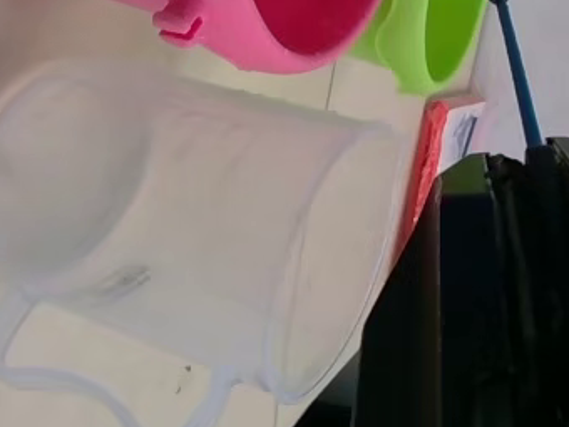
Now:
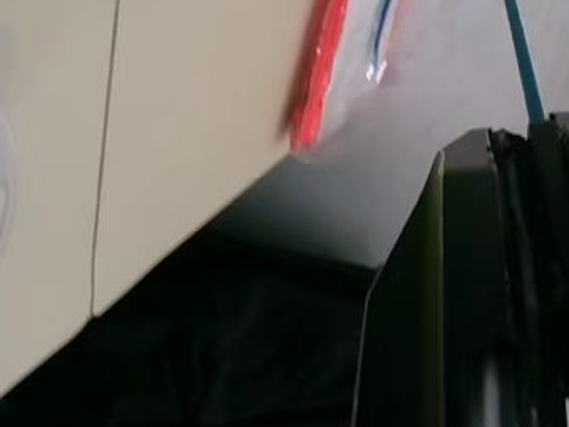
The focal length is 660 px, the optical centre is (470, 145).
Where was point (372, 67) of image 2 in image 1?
hidden
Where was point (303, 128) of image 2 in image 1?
hidden
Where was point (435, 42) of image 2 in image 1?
hidden
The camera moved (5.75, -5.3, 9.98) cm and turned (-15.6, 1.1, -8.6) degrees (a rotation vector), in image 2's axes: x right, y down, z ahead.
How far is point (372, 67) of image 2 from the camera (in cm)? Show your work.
Match in image 1: hidden, so can't triangulate
Estimated depth ~ 71.5 cm
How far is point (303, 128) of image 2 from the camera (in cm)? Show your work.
Match in image 1: hidden, so can't triangulate
Estimated depth ~ 58.4 cm
